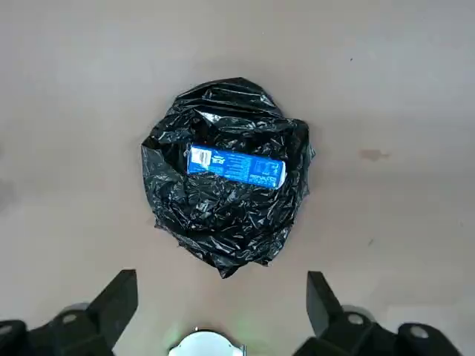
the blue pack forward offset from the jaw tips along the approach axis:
386 millimeters
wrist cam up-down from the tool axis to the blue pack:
32 millimeters up
